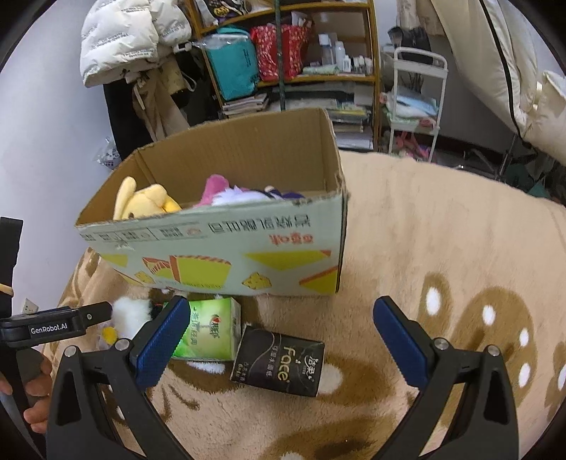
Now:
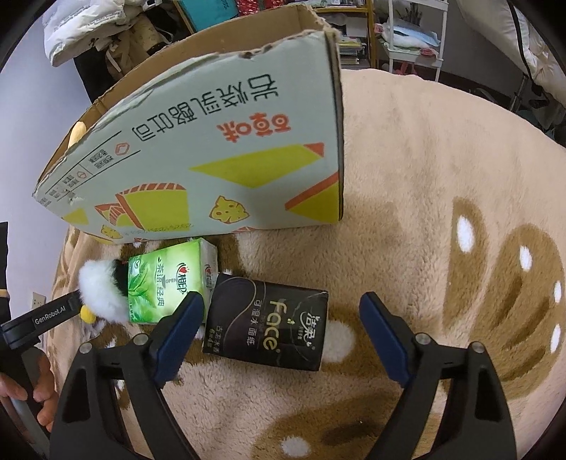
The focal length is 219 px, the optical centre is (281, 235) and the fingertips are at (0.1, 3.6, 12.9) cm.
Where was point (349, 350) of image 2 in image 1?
[337, 385]
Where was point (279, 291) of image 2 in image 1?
[290, 341]
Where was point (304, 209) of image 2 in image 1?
[311, 285]
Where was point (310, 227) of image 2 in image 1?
[313, 297]
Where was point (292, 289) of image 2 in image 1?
[299, 340]
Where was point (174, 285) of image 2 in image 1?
[207, 330]
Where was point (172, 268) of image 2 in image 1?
[206, 317]
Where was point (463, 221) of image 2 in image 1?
[433, 290]
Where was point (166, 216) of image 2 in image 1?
[205, 277]
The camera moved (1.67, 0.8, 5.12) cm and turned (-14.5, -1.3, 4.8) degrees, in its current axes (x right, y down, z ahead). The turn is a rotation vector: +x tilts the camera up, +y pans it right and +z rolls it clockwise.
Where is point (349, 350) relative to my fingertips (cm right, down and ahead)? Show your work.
Match in image 1: (337, 385)
Lens distortion: too large to triangulate
Depth: about 11.3 cm
Right of the camera: about 4.0 cm
Down from the camera: about 6.9 cm
From the fingertips = (right, down, depth) - fingertips = (4.0, 6.9, 11.3) - (0.1, 3.6, 12.9) = (3.9, 3.3, -1.6) cm
Between the fingers? no
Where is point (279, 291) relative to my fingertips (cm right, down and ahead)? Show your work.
Match in image 1: (290, 341)
Lens distortion: too large to triangulate
Depth: about 11.5 cm
Right of the camera = (x - centre x) * depth / focal length = (279 - 281) * 11.5 / 219 = -0.1 cm
Down from the camera = (y - centre y) * depth / focal length = (291 - 235) * 11.5 / 219 = 2.9 cm
From the fingertips = (right, down, depth) - fingertips = (-0.1, 2.9, 11.5) - (0.1, 3.6, 12.9) = (-0.2, -0.7, -1.4) cm
Between the fingers? yes
